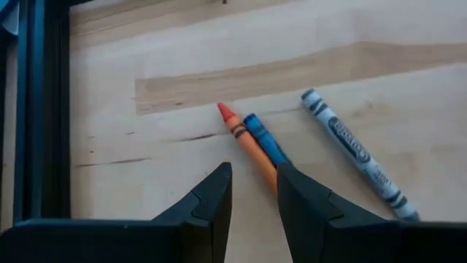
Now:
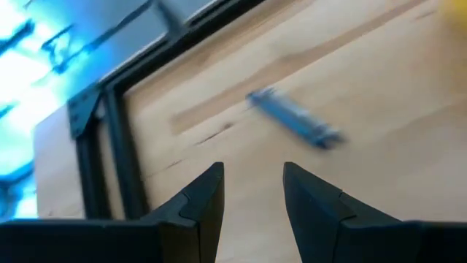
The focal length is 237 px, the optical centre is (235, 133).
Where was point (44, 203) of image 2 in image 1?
out of view
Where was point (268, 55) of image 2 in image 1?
[339, 30]
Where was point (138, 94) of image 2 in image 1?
[92, 20]
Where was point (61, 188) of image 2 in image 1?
out of view
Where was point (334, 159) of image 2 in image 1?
hidden
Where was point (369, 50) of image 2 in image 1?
out of view
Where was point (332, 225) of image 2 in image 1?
on the gripper
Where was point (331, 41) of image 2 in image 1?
[456, 44]
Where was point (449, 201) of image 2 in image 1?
out of view
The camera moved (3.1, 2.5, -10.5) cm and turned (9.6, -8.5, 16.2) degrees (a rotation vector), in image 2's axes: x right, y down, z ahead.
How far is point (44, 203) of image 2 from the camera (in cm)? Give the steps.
Same point in image 1: out of view, so can't triangulate
Depth by eye ≈ 30.8 cm
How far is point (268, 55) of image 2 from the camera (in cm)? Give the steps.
Same point in image 1: (339, 30)
Lens distortion: small
Corrected for the turn = (339, 30) rotated by (-9.6, 8.5, -16.2) degrees = (346, 40)
Shift in x = 346 - 268 = 78 px
Pixels from centre = 346 - 235 = 111 px
Depth = (focal length * move right - pixels from centre * move ahead) / shift = (237 * 3.1 - 111 * (-10.5)) / 78 = (734.7 - (-1165.5)) / 78 = 1900.2 / 78 = 24.4 cm
